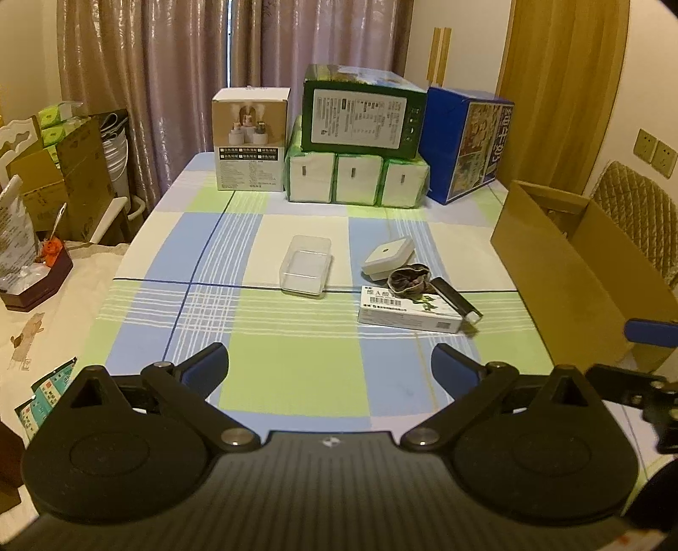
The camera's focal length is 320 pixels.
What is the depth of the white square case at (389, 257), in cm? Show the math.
Physical span ~ 7.8 cm
Edges: (365, 274), (413, 241)
Span in the image = sqrt((413 - 365)**2 + (274 - 241)**2) = 58 px
Depth = focal length * physical span / span in the image = 320 * 7.8 / 58 = 43.0 cm
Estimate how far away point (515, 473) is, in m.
0.043
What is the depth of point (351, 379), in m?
0.315
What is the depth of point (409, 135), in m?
0.496
